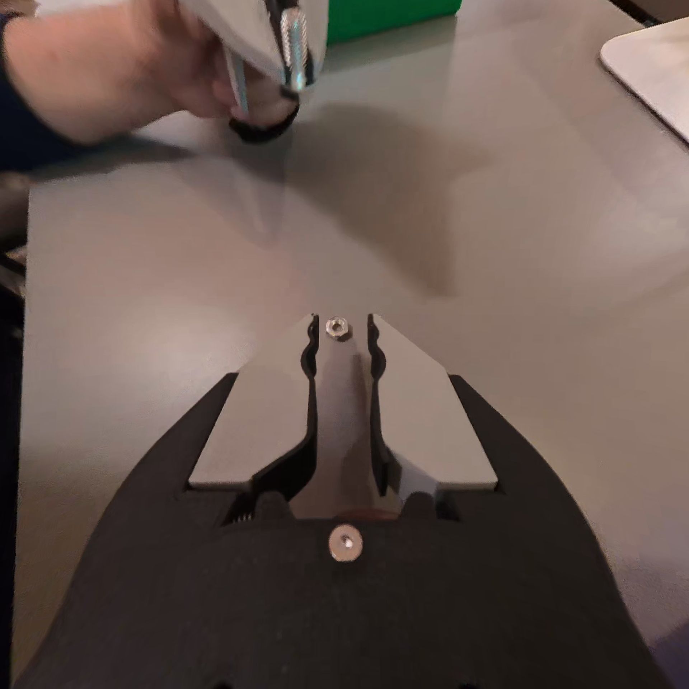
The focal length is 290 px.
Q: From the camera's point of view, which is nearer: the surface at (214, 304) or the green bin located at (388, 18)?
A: The surface at (214, 304), I think.
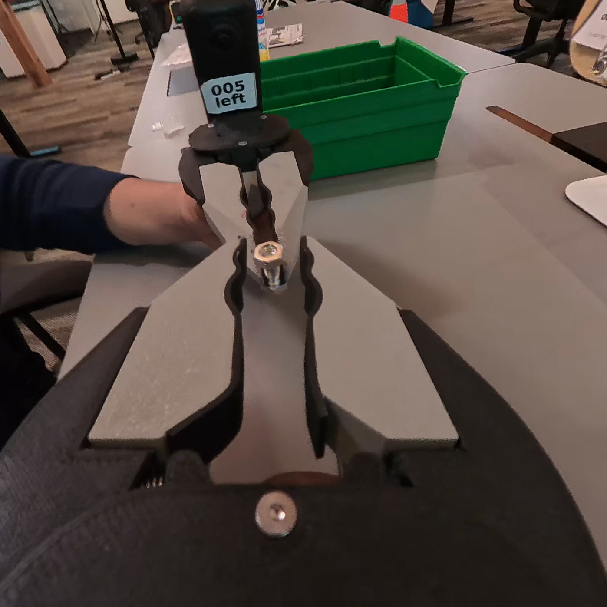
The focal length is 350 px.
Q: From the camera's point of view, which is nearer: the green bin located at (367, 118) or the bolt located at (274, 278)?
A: The bolt, I think.
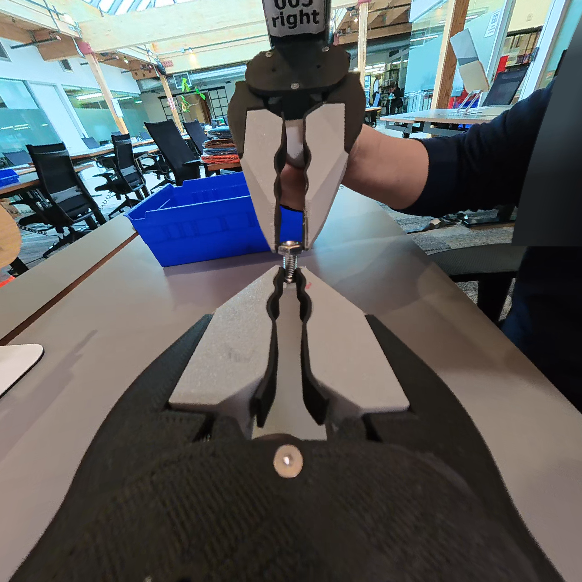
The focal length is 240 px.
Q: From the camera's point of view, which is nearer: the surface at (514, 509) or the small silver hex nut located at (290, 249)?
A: The surface at (514, 509), I think.
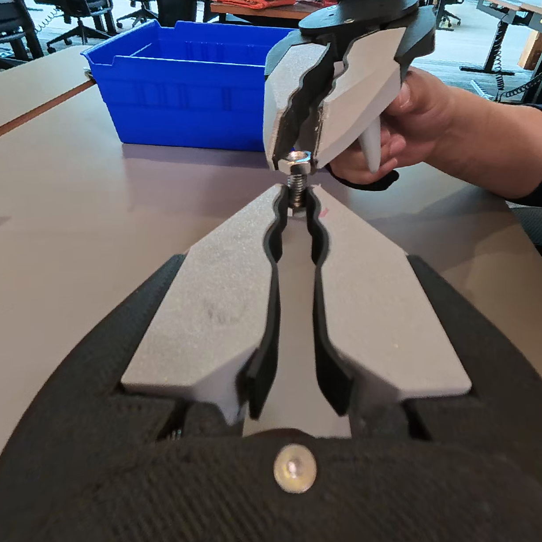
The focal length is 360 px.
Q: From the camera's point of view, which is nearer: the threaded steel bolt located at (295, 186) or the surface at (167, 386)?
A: The surface at (167, 386), I think.
